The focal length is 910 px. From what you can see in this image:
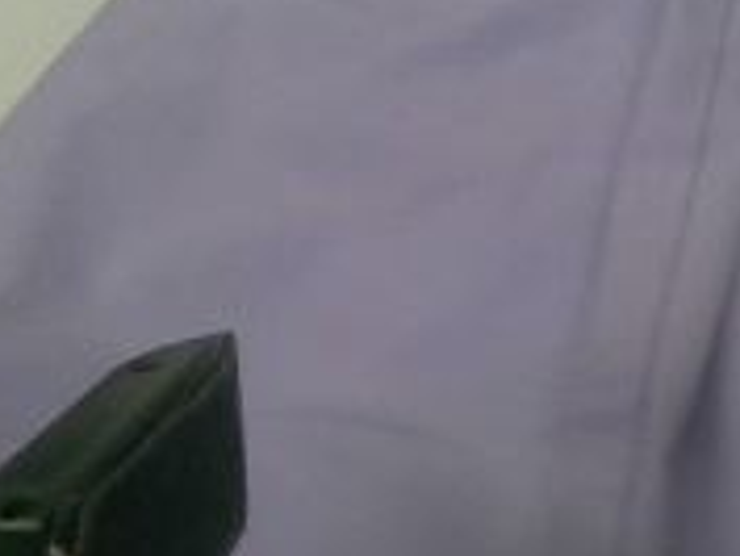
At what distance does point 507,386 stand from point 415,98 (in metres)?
0.092

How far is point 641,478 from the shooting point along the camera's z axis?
157 mm

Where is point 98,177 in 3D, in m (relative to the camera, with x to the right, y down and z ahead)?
(-0.070, -0.026, 0.254)

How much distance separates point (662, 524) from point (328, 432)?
0.225 feet

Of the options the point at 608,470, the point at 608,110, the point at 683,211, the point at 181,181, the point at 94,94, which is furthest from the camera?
the point at 94,94

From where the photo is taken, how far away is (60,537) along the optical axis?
0.066m

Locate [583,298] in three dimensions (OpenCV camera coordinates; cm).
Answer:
(4.4, 0.4, 18.5)

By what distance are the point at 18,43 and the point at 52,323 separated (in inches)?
4.72

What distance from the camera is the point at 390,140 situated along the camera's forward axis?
0.758 feet

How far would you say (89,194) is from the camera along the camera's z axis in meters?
0.250

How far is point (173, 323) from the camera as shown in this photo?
0.214 m

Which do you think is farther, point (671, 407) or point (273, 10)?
point (273, 10)

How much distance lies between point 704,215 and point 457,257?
5.4 centimetres

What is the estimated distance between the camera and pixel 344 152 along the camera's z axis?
0.233 m

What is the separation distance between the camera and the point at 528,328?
0.606ft

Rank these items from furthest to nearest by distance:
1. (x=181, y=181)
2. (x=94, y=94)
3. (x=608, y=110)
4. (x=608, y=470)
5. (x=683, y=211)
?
1. (x=94, y=94)
2. (x=181, y=181)
3. (x=608, y=110)
4. (x=683, y=211)
5. (x=608, y=470)

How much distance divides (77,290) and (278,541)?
9.0 centimetres

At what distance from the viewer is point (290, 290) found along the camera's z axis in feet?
0.689

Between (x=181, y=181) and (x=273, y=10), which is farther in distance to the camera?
(x=273, y=10)

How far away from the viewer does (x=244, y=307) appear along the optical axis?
0.693 feet

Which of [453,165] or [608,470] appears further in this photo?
[453,165]

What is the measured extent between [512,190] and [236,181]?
7.2cm

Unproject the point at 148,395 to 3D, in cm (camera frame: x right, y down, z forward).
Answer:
(-1.9, 1.1, 8.4)
